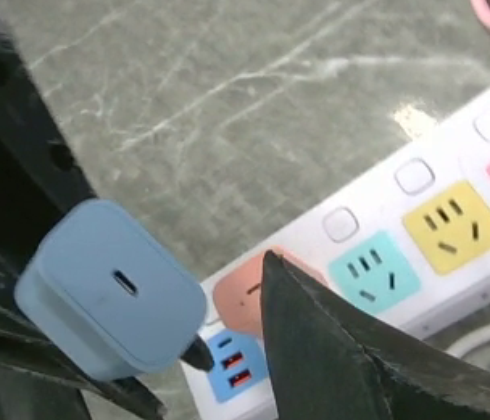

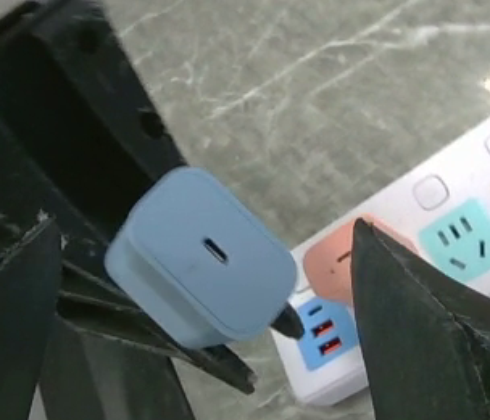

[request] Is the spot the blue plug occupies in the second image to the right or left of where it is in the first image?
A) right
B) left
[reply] A
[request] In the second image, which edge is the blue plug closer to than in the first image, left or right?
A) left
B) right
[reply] B
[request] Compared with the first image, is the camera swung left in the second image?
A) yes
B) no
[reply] A
